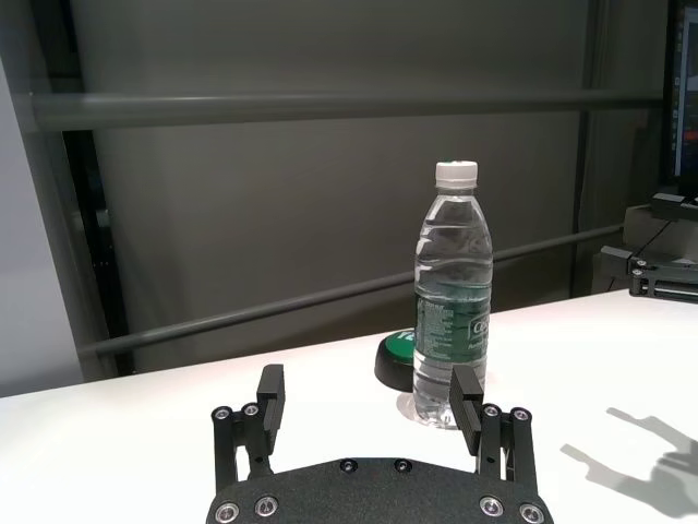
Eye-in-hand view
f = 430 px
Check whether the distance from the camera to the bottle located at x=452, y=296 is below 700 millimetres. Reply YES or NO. YES
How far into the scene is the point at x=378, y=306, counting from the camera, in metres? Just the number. 1.087
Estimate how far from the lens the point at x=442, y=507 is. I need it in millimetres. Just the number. 97
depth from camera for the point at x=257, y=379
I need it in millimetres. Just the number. 461
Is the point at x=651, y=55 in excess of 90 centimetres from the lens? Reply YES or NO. YES
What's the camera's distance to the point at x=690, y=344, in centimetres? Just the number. 48.9
